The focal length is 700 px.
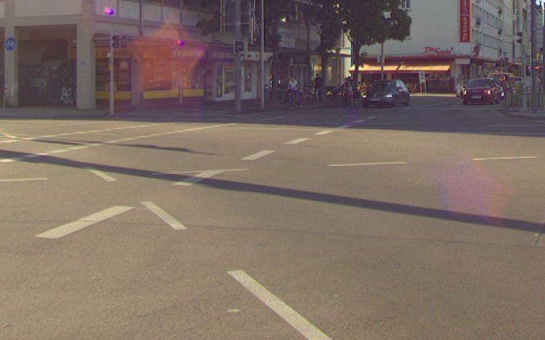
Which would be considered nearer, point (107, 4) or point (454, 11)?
point (107, 4)

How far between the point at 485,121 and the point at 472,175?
41.7 feet

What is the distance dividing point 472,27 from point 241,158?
60.8 meters

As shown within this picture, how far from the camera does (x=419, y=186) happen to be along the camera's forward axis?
30.0 ft

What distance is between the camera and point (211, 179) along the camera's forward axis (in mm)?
9436

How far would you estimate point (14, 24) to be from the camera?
31364 mm

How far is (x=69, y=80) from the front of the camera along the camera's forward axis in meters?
33.3

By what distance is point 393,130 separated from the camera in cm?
1876

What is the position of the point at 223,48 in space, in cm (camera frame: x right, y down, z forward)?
(-264, -634, 3707)

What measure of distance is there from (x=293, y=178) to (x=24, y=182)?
359 cm

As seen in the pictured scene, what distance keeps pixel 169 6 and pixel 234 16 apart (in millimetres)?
4380

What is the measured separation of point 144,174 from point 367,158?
13.2 feet

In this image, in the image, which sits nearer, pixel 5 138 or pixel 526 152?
pixel 526 152

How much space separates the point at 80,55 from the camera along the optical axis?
29.8 metres

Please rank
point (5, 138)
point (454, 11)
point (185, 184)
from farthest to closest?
1. point (454, 11)
2. point (5, 138)
3. point (185, 184)

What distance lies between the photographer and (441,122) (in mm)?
22082

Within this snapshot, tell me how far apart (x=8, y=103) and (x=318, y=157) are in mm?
23851

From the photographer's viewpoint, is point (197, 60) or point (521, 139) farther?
point (197, 60)

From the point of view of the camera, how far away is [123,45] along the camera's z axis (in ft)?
109

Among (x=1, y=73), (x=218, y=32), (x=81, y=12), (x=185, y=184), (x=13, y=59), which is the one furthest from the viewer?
(x=218, y=32)

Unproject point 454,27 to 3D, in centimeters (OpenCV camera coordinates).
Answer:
(1784, -1348, 6795)

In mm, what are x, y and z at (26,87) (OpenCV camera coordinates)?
(-12090, -3884, 33735)

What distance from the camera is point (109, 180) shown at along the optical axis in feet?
30.8
